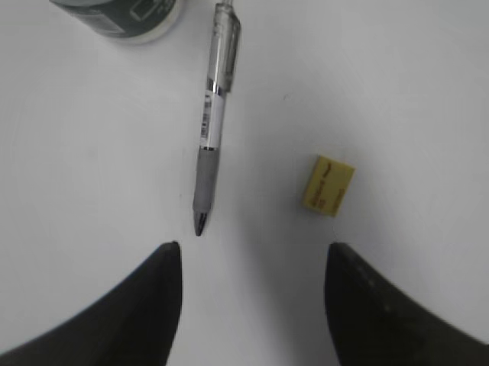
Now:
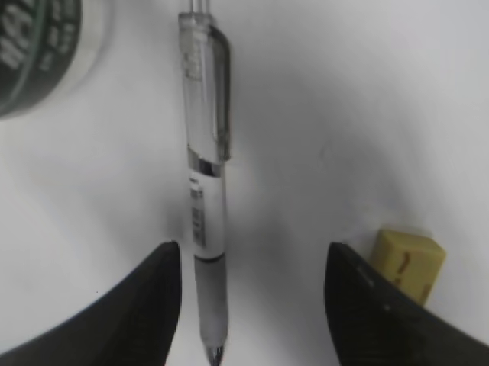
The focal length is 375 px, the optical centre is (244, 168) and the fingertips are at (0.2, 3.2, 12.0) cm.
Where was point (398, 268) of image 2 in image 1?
[323, 173]
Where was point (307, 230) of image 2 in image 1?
[272, 145]
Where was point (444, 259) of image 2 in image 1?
[353, 172]
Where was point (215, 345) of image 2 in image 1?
[202, 211]
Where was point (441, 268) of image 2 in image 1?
[351, 178]
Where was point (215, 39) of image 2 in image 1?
[233, 19]
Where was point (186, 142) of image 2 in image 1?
[207, 73]
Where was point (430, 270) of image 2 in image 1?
[344, 178]
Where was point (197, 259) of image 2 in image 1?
[201, 148]
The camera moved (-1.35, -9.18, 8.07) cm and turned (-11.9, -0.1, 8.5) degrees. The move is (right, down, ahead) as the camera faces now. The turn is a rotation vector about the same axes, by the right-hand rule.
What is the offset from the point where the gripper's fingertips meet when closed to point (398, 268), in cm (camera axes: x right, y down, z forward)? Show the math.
Same point in image 1: (323, 173)
Lens distortion: small
Corrected for the turn = (323, 173) rotated by (11.9, 0.1, -8.5) degrees = (319, 82)
Disparity in y = 82 - 268 = -186 px
Pixels from centre = 82 - 168 = -86 px
Depth = (focal length · move down - pixels from centre · move ahead) / disparity = (375 · (-9.18) - (-86) · 8.07) / (-186) = (-3442.5 - (-694.02)) / (-186) = -2748.48 / (-186) = 14.8 cm
Right of the camera = (x - centre x) · depth / focal length = (398 - 244) · 14.8 / 375 = 6.1 cm
Down from the camera = (y - centre y) · depth / focal length = (268 - 168) · 14.8 / 375 = 3.9 cm
Offset = (right, down, depth) - fingertips = (6.1, 3.9, 14.8) - (0.2, 3.2, 12.0) = (5.9, 0.7, 2.8) cm
If I closed now, would that point be between the fingertips? no
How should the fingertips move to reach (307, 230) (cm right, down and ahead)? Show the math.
Same point in image 1: (272, 145)
Lens distortion: small
Corrected for the turn = (272, 145) rotated by (11.9, 0.1, -8.5) degrees = (264, 61)
Disparity in y = 61 - 230 = -169 px
Pixels from centre = 61 - 168 = -107 px
Depth = (focal length · move down - pixels from centre · move ahead) / disparity = (375 · (-9.18) - (-107) · 8.07) / (-169) = (-3442.5 - (-863.49)) / (-169) = -2579.01 / (-169) = 15.3 cm
Right of the camera = (x - centre x) · depth / focal length = (307 - 244) · 15.3 / 375 = 2.6 cm
Down from the camera = (y - centre y) · depth / focal length = (230 - 168) · 15.3 / 375 = 2.5 cm
Offset = (right, down, depth) - fingertips = (2.6, 2.5, 15.3) - (0.2, 3.2, 12.0) = (2.4, -0.7, 3.3) cm
If I closed now, would that point be between the fingertips? no
